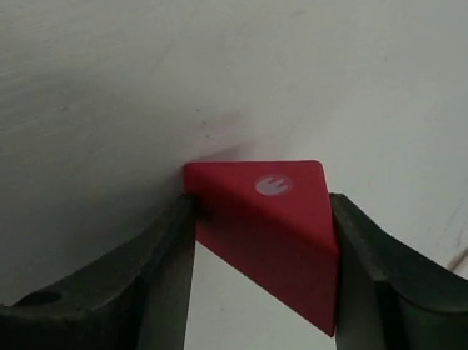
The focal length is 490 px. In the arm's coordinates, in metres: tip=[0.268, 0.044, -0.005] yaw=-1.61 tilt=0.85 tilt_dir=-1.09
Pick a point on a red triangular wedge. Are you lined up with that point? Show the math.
Red triangular wedge: at (275, 258)
Spot straight below the gripper: (230, 174)
Error right in the image ≈ -0.016 m (measured parallel to the ground, though from here the point appears right of the landing spot)
Error up in the image ≈ -0.001 m
Image right, in the arm's axes = (cos(yaw), sin(yaw)) = (cos(-1.61), sin(-1.61)) = (-0.039, -0.999)
Image up, in the arm's axes = (-sin(yaw), cos(yaw)) = (0.999, -0.039)
Move = error right × image right + error up × image up = -0.016 × (-0.039, -0.999) + (-0.001) × (0.999, -0.039) = (0.000, 0.016) m
New position = tip + move = (0.268, 0.044) + (0.000, 0.016) = (0.268, 0.060) m
Distance to move = √(0.000² + 0.016²) = 0.016 m
Lined up (within 0.02 m)? 0.016 < 0.02, so yes
